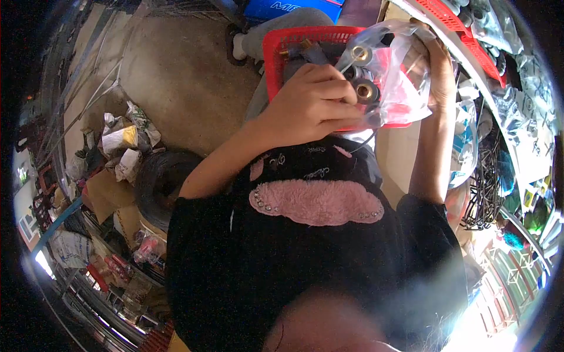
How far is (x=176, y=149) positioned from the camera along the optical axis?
997 millimetres

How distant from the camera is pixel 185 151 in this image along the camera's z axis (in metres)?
1.012

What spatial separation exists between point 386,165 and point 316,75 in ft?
2.585

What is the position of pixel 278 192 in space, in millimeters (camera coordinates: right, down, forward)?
(-15, 20, 220)

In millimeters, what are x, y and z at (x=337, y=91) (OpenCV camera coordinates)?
(49, -89, 170)

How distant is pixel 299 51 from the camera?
0.908ft

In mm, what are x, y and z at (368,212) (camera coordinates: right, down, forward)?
(94, 44, 202)

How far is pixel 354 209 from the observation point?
8.11 inches

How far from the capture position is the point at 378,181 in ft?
1.256

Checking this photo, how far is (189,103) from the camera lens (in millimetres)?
941

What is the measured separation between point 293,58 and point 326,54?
0.062 metres

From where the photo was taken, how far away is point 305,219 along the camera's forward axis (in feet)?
0.656

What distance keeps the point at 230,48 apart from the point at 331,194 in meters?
0.729

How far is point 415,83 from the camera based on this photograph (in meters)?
0.157

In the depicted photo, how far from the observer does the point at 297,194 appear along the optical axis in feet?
0.718
